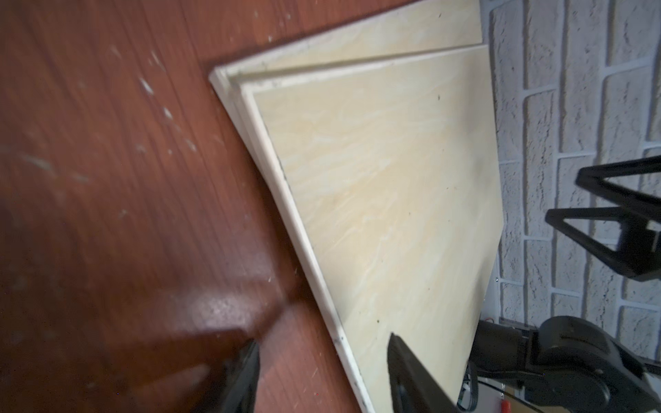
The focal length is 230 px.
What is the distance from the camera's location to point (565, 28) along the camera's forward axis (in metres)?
0.345

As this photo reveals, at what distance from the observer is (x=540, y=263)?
1.518ft

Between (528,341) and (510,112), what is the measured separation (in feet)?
1.177

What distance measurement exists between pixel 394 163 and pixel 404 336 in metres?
0.109

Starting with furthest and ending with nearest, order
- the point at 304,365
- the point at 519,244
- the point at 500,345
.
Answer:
the point at 519,244, the point at 500,345, the point at 304,365

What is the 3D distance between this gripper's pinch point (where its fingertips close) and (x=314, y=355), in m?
0.037

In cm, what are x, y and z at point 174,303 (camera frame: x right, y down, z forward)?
(-5.1, 2.8, 7.8)

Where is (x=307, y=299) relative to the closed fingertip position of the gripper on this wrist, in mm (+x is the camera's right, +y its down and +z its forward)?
(-9, -9, 24)

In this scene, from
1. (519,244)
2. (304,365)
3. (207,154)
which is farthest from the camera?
(519,244)

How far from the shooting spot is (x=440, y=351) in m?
0.210

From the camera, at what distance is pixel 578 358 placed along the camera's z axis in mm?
214

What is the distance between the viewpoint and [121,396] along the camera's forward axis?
0.225 feet

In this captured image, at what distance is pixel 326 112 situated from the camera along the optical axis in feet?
0.348

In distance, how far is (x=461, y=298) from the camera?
255mm

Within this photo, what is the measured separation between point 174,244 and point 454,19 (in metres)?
0.321

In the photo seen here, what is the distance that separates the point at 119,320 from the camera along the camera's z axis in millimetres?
68

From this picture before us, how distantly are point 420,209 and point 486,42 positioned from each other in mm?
423

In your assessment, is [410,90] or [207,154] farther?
[410,90]

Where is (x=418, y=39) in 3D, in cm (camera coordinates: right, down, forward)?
(7.0, -12.2, 17.4)

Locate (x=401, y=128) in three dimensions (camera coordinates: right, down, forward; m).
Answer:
(0.051, -0.053, 0.155)

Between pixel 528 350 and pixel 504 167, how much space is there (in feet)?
1.066

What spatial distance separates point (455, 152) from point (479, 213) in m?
0.136

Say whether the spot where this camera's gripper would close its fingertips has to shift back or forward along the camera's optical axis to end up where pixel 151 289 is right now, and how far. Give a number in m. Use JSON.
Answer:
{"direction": "back", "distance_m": 0.022}

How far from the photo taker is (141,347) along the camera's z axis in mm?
72

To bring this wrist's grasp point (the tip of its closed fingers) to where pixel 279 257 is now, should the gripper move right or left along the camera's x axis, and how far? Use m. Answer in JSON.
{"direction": "left", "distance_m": 0.021}

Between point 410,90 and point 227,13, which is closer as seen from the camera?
point 227,13

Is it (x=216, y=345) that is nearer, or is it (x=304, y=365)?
(x=216, y=345)
